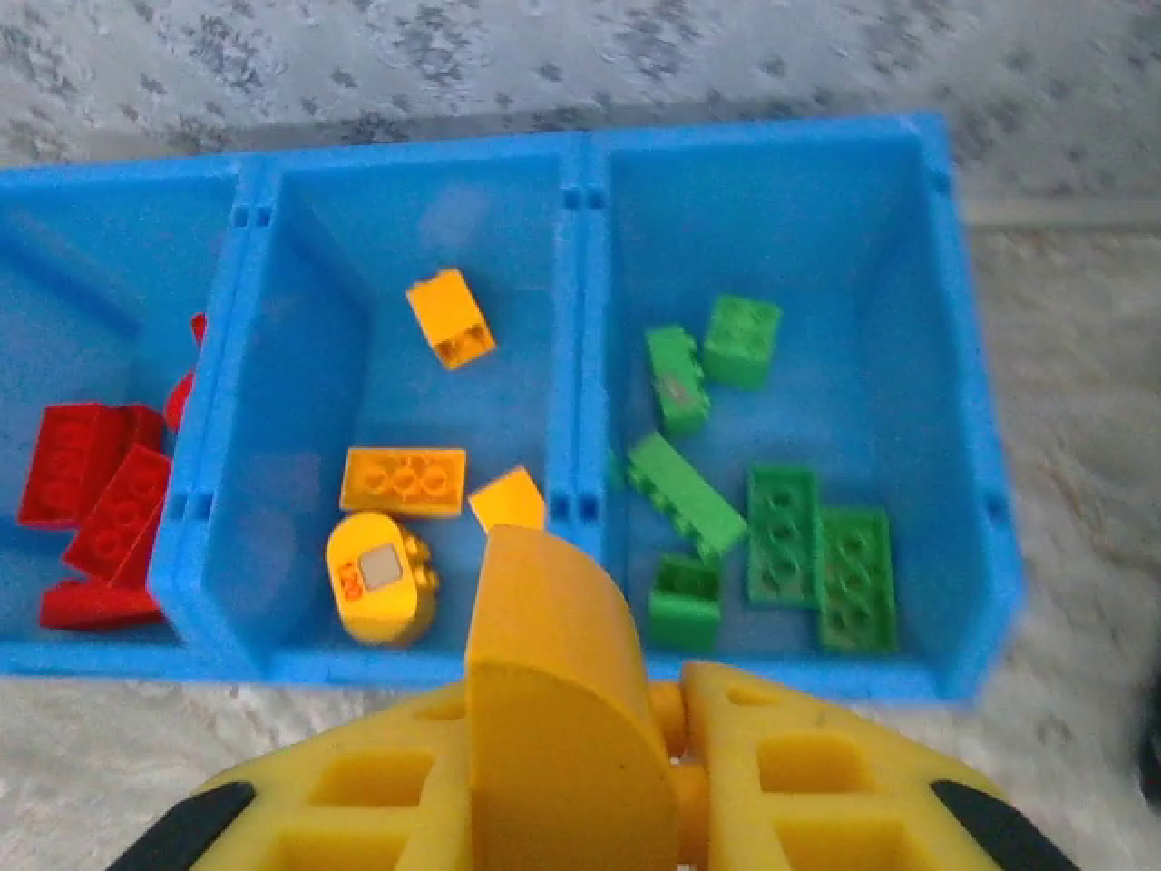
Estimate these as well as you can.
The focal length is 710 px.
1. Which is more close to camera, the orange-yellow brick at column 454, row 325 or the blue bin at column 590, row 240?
blue bin
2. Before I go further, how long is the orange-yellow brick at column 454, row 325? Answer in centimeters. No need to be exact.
5
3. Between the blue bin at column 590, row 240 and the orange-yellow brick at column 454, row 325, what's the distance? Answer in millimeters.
110
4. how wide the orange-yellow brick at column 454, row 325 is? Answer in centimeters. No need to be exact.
3
